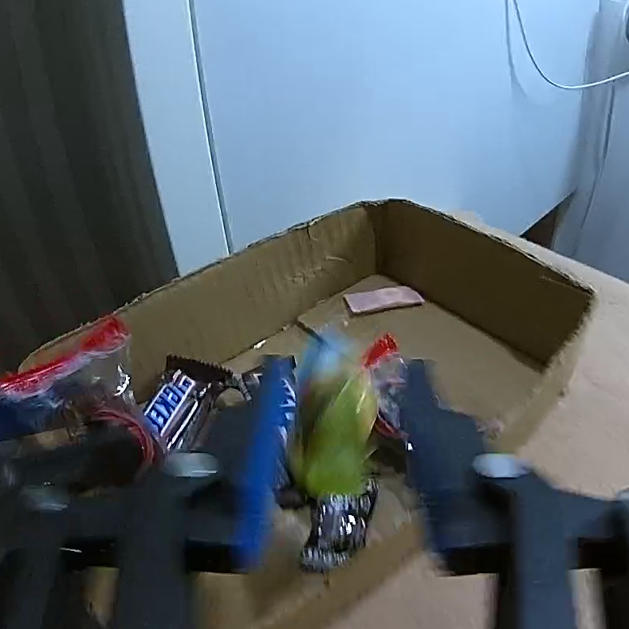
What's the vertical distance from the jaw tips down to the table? To bring its tips level with the table, the hand must descend 11 cm.
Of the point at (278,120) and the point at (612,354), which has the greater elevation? Of the point at (278,120) and the point at (612,354), the point at (278,120) is higher.
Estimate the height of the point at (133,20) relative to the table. The point at (133,20) is 19 cm above the table.
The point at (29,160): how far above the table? Relative to the table, the height of the point at (29,160) is 10 cm.
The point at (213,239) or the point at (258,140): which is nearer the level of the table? The one that's lower is the point at (213,239).
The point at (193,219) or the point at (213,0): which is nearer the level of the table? Of the point at (193,219) and the point at (213,0), the point at (193,219) is lower.
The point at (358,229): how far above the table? Relative to the table, the height of the point at (358,229) is 4 cm.
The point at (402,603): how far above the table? Relative to the table, the height of the point at (402,603) is 0 cm.
